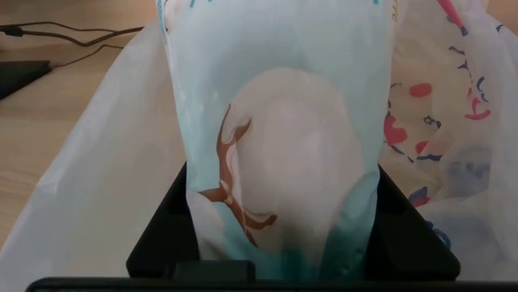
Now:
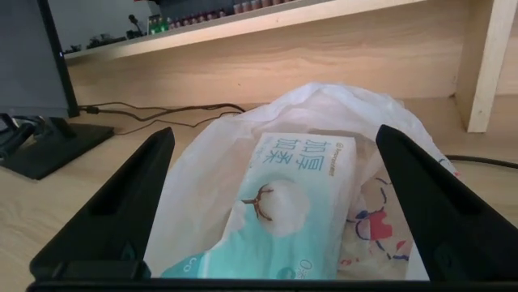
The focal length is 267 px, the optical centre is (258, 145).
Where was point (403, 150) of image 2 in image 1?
on the gripper
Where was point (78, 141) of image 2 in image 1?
[2, 78]
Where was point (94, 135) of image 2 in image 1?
[23, 71]
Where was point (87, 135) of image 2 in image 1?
[15, 72]
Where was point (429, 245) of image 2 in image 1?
on the gripper
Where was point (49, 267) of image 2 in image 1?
on the gripper
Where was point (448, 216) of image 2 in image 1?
on the gripper
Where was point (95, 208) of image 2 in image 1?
on the gripper
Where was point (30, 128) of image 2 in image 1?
out of view
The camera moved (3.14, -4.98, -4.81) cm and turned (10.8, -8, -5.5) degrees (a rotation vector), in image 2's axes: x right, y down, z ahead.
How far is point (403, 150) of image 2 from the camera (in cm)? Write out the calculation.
In image 1: it moves with the camera, so can't triangulate
Depth ≈ 10.4 cm
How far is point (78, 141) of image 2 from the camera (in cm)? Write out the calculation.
In image 1: (2, 78)
Lens distortion: small
Corrected for the turn = (2, 78) rotated by (-10.8, 8, 5.5) degrees = (76, 115)
Shift in y = 115 - 141 = -26 px
Pixels from centre = 115 - 145 = -30 px
Depth = (focal length · move down - pixels from centre · move ahead) / shift = (267 · (-4.98) - (-30) · (-4.81)) / (-26) = (-1329.66 - 144.3) / (-26) = -1473.96 / (-26) = 56.7 cm
